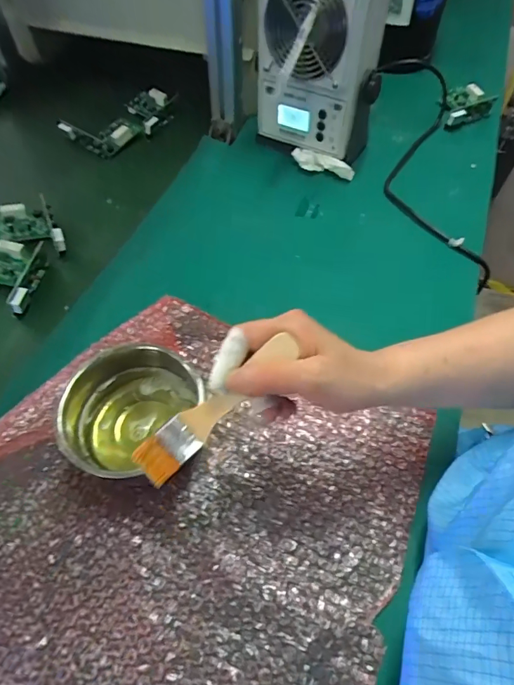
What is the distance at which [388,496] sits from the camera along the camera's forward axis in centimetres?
38.3

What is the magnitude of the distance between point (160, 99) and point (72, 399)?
0.625 meters

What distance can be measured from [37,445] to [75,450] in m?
0.069

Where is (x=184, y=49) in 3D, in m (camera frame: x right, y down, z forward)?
(-0.126, -0.510, 0.731)

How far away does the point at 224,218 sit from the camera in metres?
0.612

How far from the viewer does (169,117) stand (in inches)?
28.72

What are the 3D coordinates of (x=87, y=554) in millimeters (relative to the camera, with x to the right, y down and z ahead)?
(-144, 180, 358)

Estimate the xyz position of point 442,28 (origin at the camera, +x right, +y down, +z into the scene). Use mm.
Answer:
(364, -616, 826)

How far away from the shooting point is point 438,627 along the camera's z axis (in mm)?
222

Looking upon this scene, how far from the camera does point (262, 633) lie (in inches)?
12.81

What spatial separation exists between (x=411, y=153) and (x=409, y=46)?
30.3 cm

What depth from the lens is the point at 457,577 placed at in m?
0.230

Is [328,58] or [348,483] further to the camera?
[328,58]

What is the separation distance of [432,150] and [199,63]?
0.419 metres

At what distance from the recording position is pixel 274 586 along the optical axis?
0.343 meters

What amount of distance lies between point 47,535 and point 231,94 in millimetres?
640

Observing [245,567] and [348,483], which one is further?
[348,483]

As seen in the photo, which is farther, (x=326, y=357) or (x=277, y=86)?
(x=277, y=86)

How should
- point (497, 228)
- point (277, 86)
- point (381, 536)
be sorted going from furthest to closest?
point (497, 228)
point (277, 86)
point (381, 536)

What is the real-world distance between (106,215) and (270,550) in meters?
0.514

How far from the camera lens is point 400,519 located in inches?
14.62

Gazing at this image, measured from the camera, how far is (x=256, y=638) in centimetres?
32.4

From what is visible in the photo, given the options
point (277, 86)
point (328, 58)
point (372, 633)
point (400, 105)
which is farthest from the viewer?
point (400, 105)
